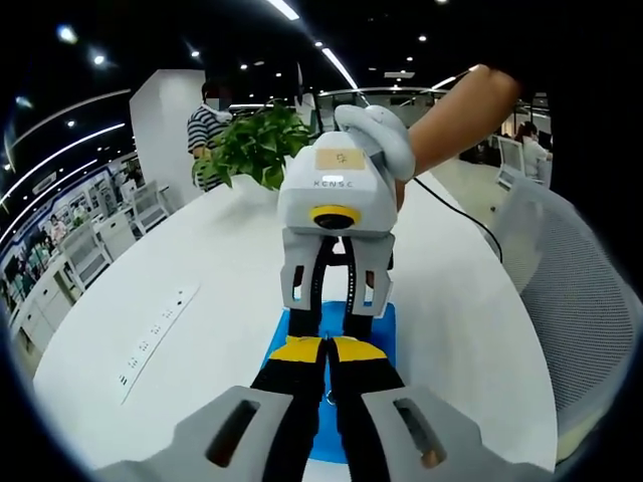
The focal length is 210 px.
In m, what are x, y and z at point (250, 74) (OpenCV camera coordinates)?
(-1.645, -3.659, 3.343)

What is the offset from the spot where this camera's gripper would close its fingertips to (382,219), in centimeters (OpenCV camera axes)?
(2.9, -7.2, 0.3)

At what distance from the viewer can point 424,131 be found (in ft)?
0.632

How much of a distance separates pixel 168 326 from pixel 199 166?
0.474m

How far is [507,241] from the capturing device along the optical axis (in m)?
0.318

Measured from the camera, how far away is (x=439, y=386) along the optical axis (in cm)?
16.4

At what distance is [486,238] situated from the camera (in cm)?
37.4

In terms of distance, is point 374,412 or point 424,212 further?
point 424,212

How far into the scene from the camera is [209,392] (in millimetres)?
182

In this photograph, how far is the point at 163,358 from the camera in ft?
0.707

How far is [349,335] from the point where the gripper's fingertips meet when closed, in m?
0.036

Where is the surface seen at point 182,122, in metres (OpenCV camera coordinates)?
(-2.177, -1.824, 2.281)

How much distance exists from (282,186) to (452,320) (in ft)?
0.866

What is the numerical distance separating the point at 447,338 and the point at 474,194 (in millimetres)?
3076

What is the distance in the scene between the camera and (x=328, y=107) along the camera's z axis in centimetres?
522.2

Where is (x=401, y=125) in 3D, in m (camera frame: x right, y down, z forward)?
(0.043, -0.068, 0.104)

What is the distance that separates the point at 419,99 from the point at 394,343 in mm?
6419

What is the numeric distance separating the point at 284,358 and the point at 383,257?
0.340ft

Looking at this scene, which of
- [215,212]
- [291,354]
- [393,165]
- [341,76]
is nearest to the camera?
[291,354]

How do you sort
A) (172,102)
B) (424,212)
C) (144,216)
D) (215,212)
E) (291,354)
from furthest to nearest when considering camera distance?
(172,102) → (144,216) → (215,212) → (424,212) → (291,354)

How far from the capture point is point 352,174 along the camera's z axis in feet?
0.328

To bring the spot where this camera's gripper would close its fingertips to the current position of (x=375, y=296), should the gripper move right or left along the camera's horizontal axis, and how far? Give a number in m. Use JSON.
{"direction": "right", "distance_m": 0.033}

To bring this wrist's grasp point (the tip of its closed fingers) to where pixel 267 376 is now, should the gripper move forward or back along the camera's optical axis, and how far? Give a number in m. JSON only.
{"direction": "back", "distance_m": 0.050}

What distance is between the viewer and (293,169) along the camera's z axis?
10.7 cm

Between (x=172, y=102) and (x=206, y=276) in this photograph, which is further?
(x=172, y=102)

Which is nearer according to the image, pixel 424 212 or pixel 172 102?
pixel 424 212

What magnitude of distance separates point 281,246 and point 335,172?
14.48 inches
